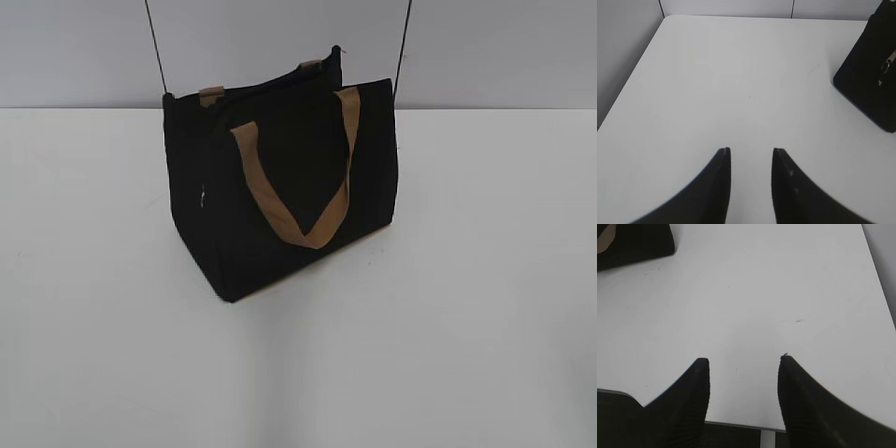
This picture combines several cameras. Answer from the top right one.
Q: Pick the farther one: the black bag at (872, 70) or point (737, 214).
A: The black bag at (872, 70).
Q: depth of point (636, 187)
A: 35.5 cm.
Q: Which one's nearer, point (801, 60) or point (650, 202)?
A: Point (650, 202).
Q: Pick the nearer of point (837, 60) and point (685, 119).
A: Point (685, 119).
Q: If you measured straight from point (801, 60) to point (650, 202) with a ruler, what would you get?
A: 42.7 cm.
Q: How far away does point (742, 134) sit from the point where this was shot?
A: 41.5 cm.
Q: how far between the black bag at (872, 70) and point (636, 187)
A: 43.3 cm.
